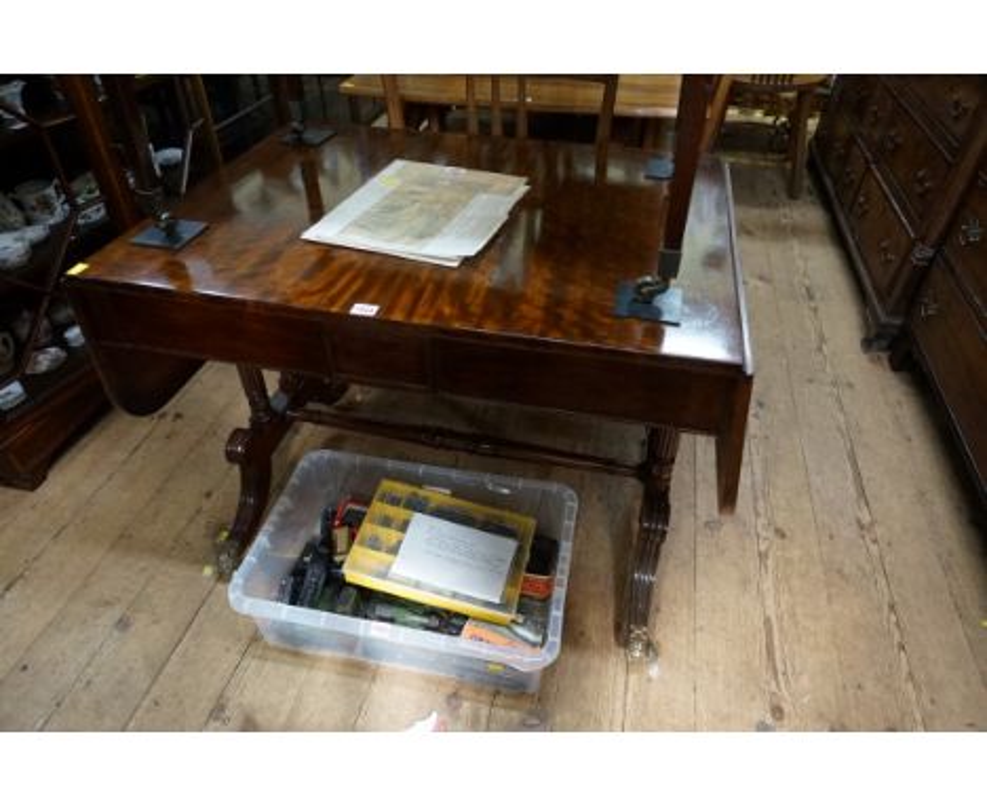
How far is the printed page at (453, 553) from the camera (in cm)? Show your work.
Opposite edges: (399, 545), (509, 575)
Actual size ≈ 22.5 cm
Size in pixels = sqrt((509 - 399)^2 + (575 - 545)^2) = 114 px
Focal length ≈ 630 px
Depth = focal length * actual size / size in pixels = 630 * 22.5 / 114 = 124.3 cm
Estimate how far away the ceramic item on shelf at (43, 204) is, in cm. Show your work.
Opposite edges: (12, 197), (65, 197)
Actual size ≈ 14.2 cm
Size in pixels = 65 - 12 = 53 px
Depth = focal length * actual size / size in pixels = 630 * 14.2 / 53 = 168.8 cm
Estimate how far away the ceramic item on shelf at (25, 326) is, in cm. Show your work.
Opposite edges: (11, 321), (52, 336)
Actual size ≈ 11.4 cm
Size in pixels = sqrt((52 - 11)^2 + (336 - 321)^2) = 44 px
Depth = focal length * actual size / size in pixels = 630 * 11.4 / 44 = 163.2 cm
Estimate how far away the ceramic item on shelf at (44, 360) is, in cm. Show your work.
Opposite edges: (25, 369), (67, 354)
Actual size ≈ 11.7 cm
Size in pixels = sqrt((67 - 25)^2 + (369 - 354)^2) = 45 px
Depth = focal length * actual size / size in pixels = 630 * 11.7 / 45 = 163.8 cm
